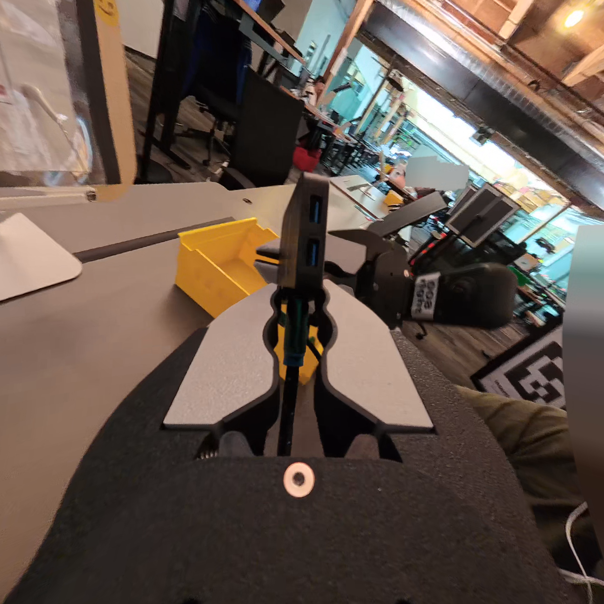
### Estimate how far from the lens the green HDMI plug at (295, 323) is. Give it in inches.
4.8

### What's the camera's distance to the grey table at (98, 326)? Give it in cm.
33.1

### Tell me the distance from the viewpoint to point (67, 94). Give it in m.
0.248

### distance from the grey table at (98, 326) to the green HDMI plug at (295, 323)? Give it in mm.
337

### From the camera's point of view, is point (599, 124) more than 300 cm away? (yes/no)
yes

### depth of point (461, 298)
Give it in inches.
7.2

